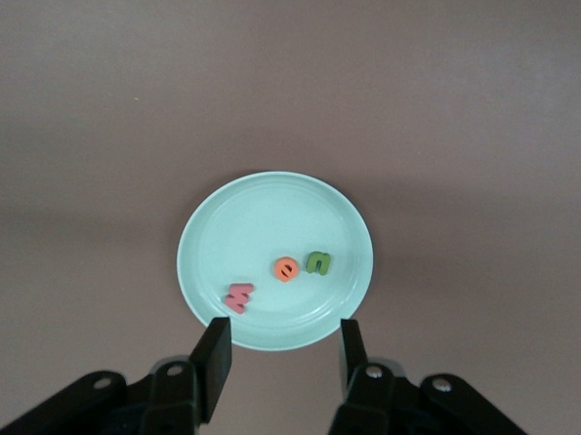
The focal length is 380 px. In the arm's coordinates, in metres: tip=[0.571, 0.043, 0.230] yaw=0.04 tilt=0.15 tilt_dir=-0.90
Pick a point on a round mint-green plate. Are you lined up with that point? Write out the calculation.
Round mint-green plate: at (267, 216)
Going straight down, the gripper lands at: (278, 208)
Error right in the image ≈ -0.012 m
Error up in the image ≈ -0.009 m
Image right, in the arm's axes = (cos(yaw), sin(yaw)) = (cos(0.04), sin(0.04)) = (0.999, 0.040)
Image up, in the arm's axes = (-sin(yaw), cos(yaw)) = (-0.040, 0.999)
Move = error right * image right + error up * image up = -0.012 * (0.999, 0.040) + (-0.009) * (-0.040, 0.999) = (-0.012, -0.009) m
Goal = tip + move = (0.571, 0.043) + (-0.012, -0.009) = (0.559, 0.034) m
Distance to move = sqrt((-0.012)^2 + (-0.009)^2) = 0.015 m
Lined up (within 0.02 m)? 0.015 < 0.02, so yes
